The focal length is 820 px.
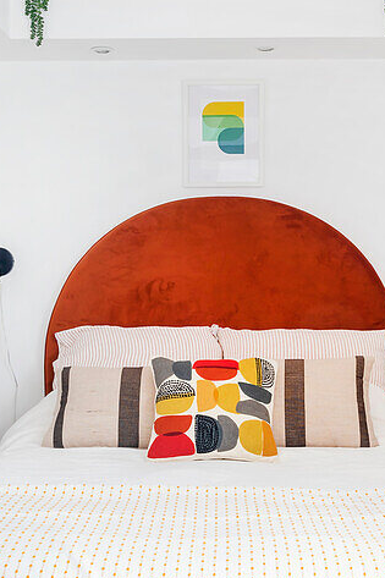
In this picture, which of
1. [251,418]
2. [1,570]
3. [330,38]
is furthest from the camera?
[330,38]

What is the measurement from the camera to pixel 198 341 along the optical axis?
3.45m

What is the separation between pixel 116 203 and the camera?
3.86 m

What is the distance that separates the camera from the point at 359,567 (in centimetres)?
181

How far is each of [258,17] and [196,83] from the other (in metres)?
0.50

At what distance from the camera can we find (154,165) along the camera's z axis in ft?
12.7

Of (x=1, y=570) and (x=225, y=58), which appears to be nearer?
(x=1, y=570)

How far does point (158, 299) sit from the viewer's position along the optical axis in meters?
3.79

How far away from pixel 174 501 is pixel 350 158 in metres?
2.10

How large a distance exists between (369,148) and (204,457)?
1774 mm

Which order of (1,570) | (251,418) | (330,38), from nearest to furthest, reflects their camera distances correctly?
(1,570), (251,418), (330,38)

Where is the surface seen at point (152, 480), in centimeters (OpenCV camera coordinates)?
(-12, 58, 246)

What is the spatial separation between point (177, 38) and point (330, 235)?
1086 mm

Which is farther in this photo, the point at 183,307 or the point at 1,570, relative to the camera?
the point at 183,307

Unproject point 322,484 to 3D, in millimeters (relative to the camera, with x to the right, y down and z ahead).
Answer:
(388, 587, 2412)

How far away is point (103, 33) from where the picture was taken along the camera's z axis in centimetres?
351

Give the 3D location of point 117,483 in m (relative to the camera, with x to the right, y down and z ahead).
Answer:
(-0.22, 0.58, 2.42)

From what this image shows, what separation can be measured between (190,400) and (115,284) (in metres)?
1.03

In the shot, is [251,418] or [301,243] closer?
[251,418]

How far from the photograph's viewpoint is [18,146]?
3.89m

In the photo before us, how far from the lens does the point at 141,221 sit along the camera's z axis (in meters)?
3.83

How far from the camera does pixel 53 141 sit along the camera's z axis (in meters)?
3.88

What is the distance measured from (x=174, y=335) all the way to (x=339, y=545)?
170 cm
